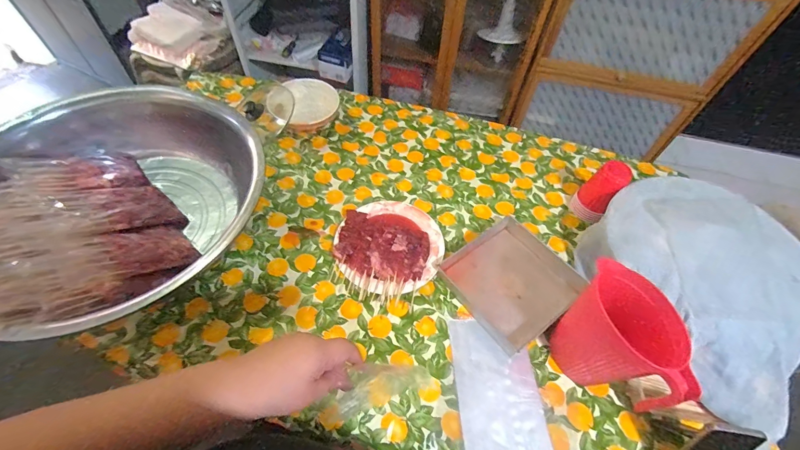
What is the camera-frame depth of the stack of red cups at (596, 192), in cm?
85.0
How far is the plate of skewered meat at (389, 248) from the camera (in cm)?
80.4
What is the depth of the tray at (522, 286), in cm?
76.9
